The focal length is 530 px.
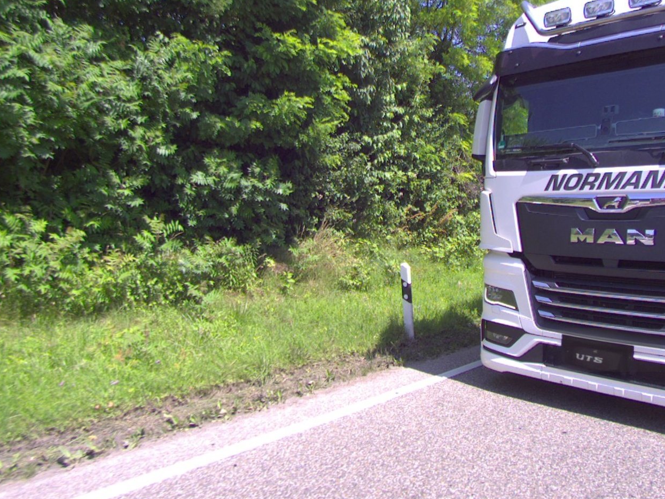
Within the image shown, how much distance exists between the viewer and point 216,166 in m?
7.78

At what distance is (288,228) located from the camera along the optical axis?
1011 cm

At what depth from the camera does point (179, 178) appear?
766 cm

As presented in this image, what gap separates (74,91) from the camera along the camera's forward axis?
6.15 m

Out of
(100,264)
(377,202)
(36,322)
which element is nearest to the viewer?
(36,322)

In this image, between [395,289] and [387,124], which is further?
[387,124]

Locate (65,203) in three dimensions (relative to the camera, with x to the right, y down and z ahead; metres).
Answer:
(-3.51, -0.59, 6.92)

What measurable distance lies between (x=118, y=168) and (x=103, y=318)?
2616 millimetres

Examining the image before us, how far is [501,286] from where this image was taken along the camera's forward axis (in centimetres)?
524

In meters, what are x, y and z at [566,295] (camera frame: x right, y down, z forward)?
(2.01, 0.37, 4.58)

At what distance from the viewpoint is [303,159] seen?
383 inches

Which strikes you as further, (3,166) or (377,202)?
(377,202)

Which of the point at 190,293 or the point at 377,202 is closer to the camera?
the point at 190,293

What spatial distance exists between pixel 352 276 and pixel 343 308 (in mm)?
1611

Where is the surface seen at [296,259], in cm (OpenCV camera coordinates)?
(-63, 17, 925)

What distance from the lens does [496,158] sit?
16.6ft

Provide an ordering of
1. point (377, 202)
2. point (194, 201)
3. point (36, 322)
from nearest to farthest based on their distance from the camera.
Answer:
1. point (36, 322)
2. point (194, 201)
3. point (377, 202)

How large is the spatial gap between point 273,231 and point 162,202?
1.85m

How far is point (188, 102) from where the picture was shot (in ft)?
26.8

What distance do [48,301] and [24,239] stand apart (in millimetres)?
767

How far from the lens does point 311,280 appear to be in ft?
30.9

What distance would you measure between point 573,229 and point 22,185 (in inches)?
290

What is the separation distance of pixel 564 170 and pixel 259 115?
15.7 feet
